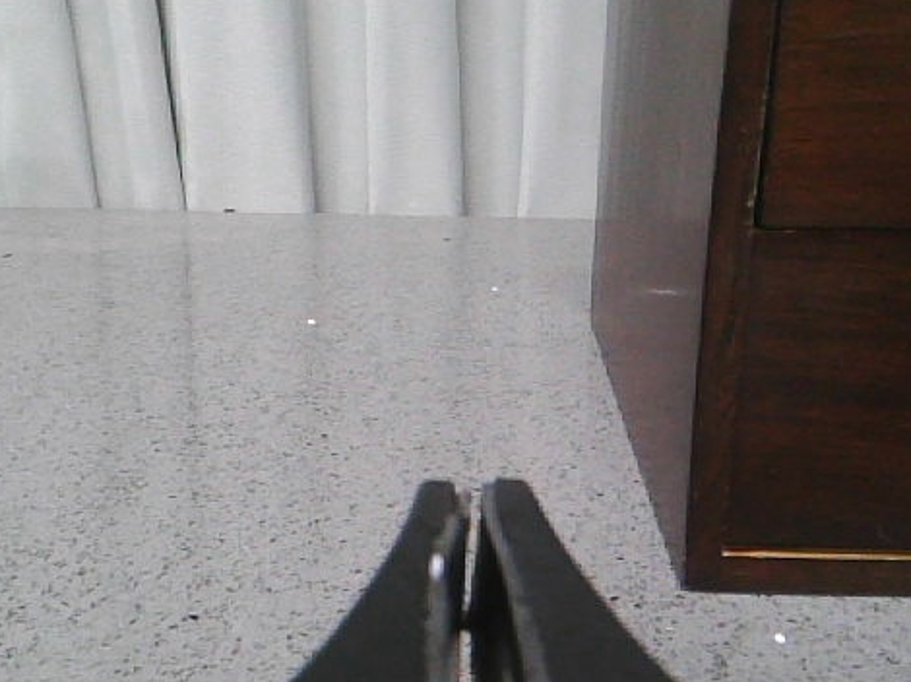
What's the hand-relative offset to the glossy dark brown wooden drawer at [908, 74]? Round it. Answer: right: 12 cm, up: 3 cm, forward: 16 cm
